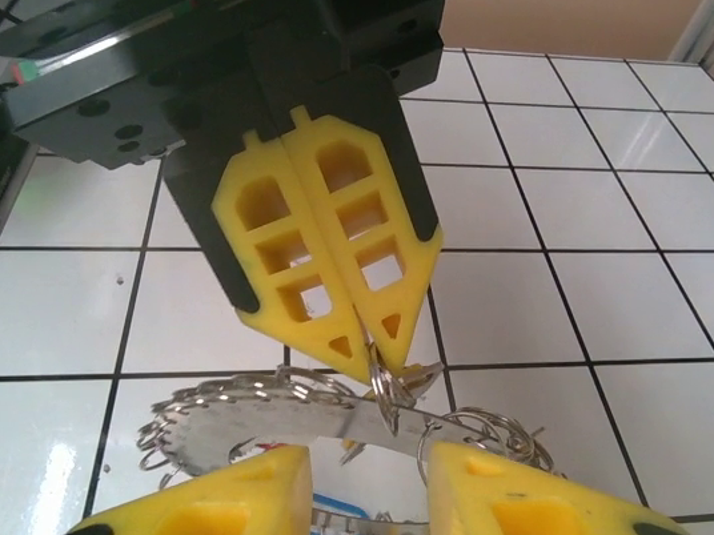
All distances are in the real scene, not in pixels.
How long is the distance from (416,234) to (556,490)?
0.207 feet

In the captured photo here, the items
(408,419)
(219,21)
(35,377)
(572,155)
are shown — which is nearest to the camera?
(219,21)

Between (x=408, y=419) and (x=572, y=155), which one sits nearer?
(x=408, y=419)

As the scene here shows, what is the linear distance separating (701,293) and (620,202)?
102 millimetres

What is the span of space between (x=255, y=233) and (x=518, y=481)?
72mm

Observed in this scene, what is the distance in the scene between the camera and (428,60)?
0.15 metres

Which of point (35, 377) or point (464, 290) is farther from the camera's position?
point (464, 290)

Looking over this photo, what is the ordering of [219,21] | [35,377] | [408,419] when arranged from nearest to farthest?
[219,21], [408,419], [35,377]

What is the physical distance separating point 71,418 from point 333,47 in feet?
0.89

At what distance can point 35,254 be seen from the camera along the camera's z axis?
0.36 meters

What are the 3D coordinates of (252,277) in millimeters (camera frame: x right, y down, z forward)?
(-23, 2, 118)

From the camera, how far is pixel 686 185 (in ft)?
1.58

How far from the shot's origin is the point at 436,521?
3.35 inches

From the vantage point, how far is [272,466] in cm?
8.0

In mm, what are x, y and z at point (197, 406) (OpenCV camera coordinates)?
(-39, 34, 129)

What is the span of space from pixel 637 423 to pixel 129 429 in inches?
11.92

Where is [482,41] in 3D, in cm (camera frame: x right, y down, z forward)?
(15.5, -27.8, 64.9)

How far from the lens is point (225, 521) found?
0.07 m

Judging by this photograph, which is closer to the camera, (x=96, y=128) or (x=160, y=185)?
(x=96, y=128)

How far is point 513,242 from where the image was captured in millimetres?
413

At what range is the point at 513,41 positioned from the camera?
0.65 metres

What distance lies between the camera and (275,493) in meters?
0.07

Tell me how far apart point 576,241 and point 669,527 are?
38.9 centimetres
